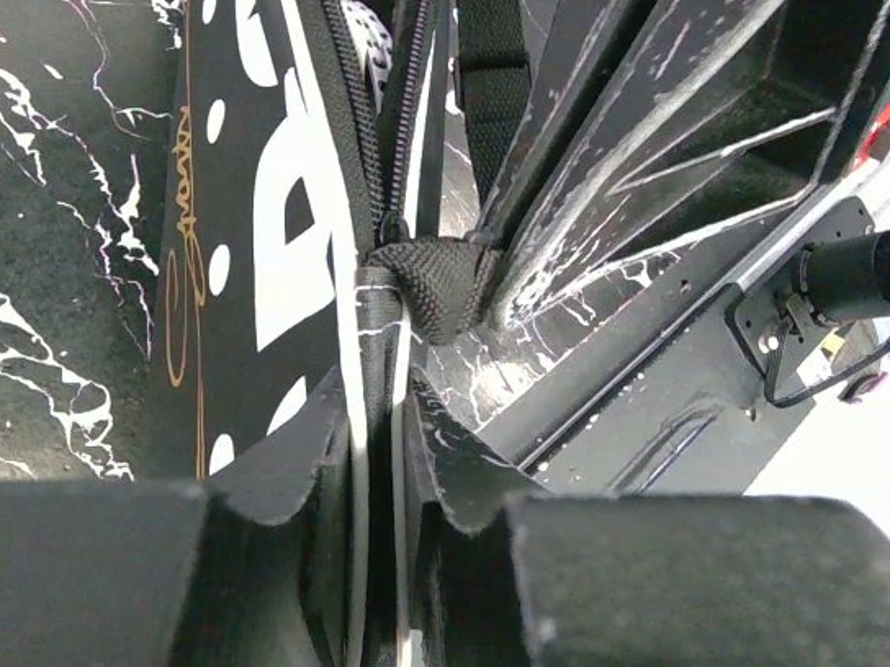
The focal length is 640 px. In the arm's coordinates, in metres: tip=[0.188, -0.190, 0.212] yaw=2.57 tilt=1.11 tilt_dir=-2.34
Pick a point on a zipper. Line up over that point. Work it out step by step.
Zipper: at (362, 108)
Where the gripper would land: (234, 402)
Offset right in the picture ≈ -0.015 m, after correcting for the viewing angle (in raw pixels, the point is right of the landing spot)
Offset up in the picture ≈ 0.051 m
Picture right, in the arm's axes = (cos(yaw), sin(yaw)) = (cos(2.57), sin(2.57)) = (-0.841, 0.541)
Picture up, in the arm's axes = (-sin(yaw), cos(yaw)) = (-0.541, -0.841)
Move = offset right × picture right + offset up × picture up = -0.015 × (-0.841, 0.541) + 0.051 × (-0.541, -0.841) = (-0.015, -0.051) m
New position = tip + move = (0.188, -0.190) + (-0.015, -0.051) = (0.173, -0.241) m
Length of the move = √((-0.015)² + (-0.051)²) = 0.053 m
Already lined up (within 0.02 m)? 0.053 ≥ 0.02, so no
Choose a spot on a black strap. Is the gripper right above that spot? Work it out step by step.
Black strap: at (493, 76)
Where the gripper would land: (234, 402)
Offset right in the picture ≈ 0.025 m
Offset up in the picture ≈ 0.077 m
Picture right, in the arm's axes = (cos(yaw), sin(yaw)) = (cos(2.57), sin(2.57)) = (-0.841, 0.541)
Picture up, in the arm's axes = (-sin(yaw), cos(yaw)) = (-0.541, -0.841)
Move = offset right × picture right + offset up × picture up = 0.025 × (-0.841, 0.541) + 0.077 × (-0.541, -0.841) = (-0.063, -0.051) m
New position = tip + move = (0.188, -0.190) + (-0.063, -0.051) = (0.125, -0.241) m
Length of the move = √((-0.063)² + (-0.051)²) = 0.081 m
Lined up (within 0.02 m)? 0.081 ≥ 0.02, so no
